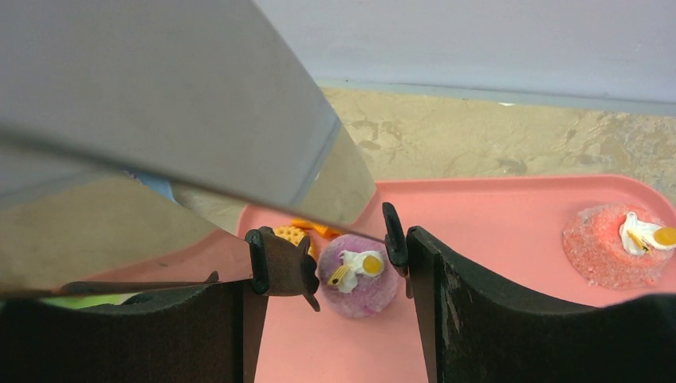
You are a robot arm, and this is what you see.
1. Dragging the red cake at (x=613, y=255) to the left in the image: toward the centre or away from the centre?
toward the centre
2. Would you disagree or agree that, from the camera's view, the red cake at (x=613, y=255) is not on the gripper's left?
agree
